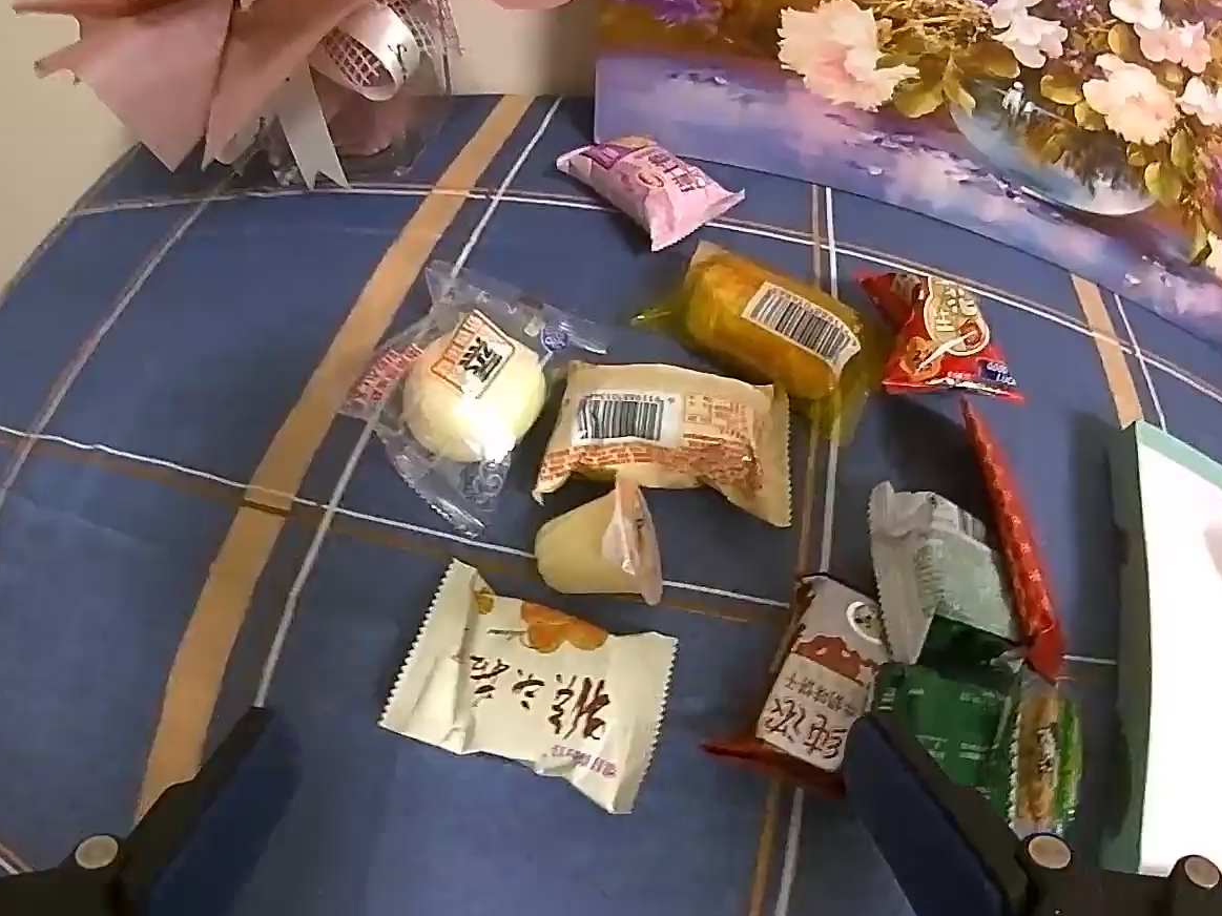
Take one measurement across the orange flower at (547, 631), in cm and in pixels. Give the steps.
True size ≈ 2.7 cm
Opposite edges: (523, 621), (594, 650)
Size in the image = √((594 - 523)² + (650 - 621)²) = 77 px
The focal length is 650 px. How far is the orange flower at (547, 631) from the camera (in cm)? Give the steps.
Distance from the camera = focal length · true size / size in the image = 650 · 2.7 / 77 = 22.8 cm
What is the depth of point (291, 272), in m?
0.337
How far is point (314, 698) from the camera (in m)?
0.224
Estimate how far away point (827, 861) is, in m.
0.190
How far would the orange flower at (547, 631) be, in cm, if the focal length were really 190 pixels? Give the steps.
Distance from the camera = focal length · true size / size in the image = 190 · 2.7 / 77 = 6.7 cm
